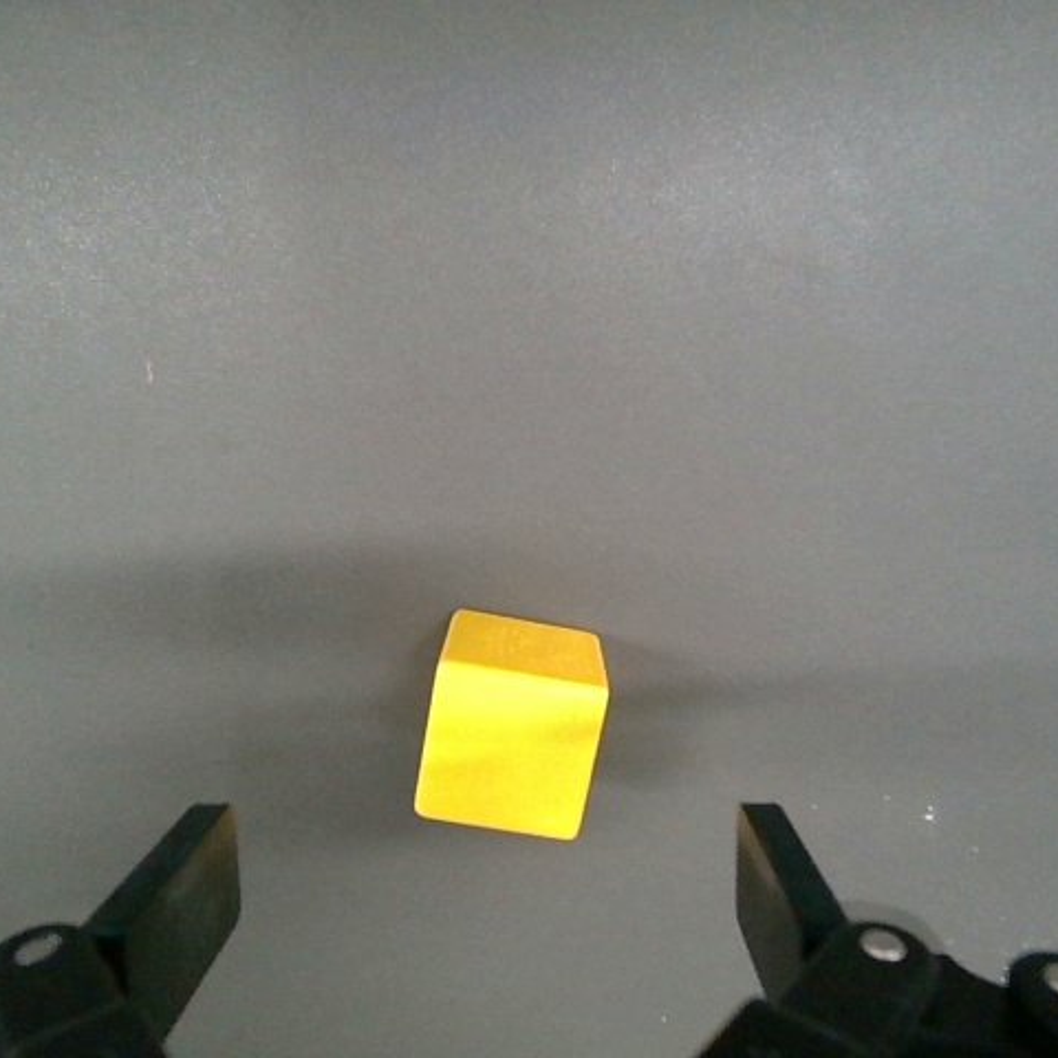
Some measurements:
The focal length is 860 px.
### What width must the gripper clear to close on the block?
About 4.9 cm

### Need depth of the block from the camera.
About 24.2 cm

